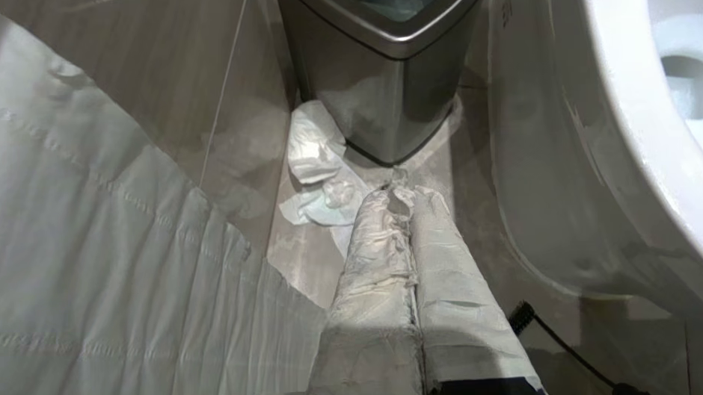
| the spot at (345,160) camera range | 791mm |
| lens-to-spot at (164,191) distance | 204mm |
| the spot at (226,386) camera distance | 294mm |
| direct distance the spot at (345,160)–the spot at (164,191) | 594mm |
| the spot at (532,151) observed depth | 636mm |
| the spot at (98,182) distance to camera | 161mm |
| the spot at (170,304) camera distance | 216mm |
